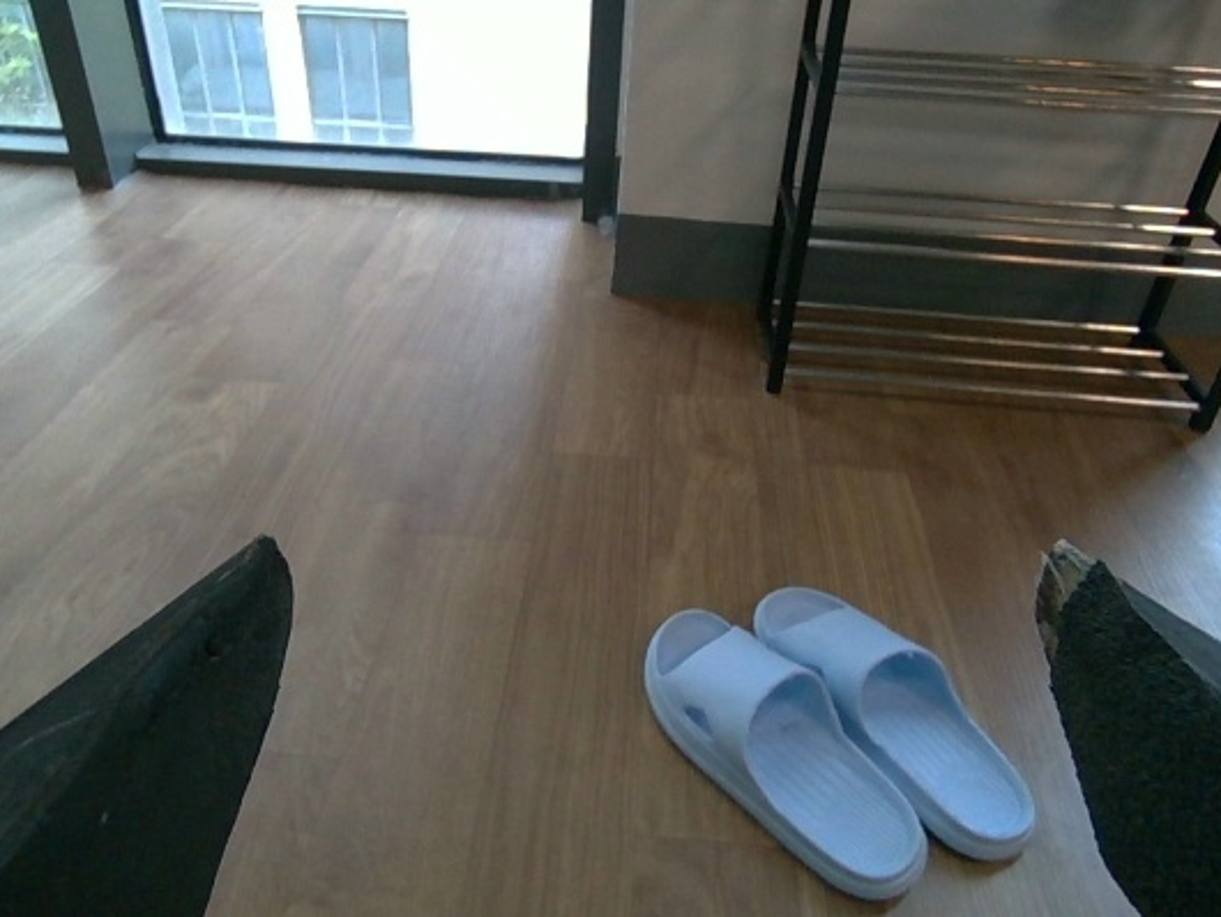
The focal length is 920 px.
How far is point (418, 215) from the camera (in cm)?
148.8
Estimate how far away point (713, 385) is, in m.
1.06
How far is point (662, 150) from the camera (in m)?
1.15
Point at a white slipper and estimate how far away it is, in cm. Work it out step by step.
Position in the image: (745, 710)
Endpoints: (657, 630), (921, 870)
Size in pixels = sqrt((921 - 657)^2 + (870 - 630)^2) = 357 px
Physical size ≈ 24.5 cm
Distance from the camera = focal length * physical size / size in pixels = 920 * 24.5 / 357 = 63.1 cm
